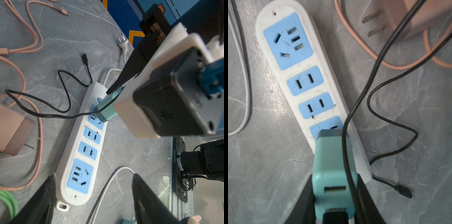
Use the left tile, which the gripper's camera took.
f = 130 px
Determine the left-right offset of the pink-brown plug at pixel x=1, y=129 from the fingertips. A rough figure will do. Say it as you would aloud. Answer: ten centimetres to the left
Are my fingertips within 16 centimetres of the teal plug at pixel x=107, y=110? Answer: yes
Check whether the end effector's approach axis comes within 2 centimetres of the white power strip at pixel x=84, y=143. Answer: no
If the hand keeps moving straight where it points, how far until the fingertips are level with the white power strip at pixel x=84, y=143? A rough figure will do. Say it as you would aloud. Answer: nine centimetres
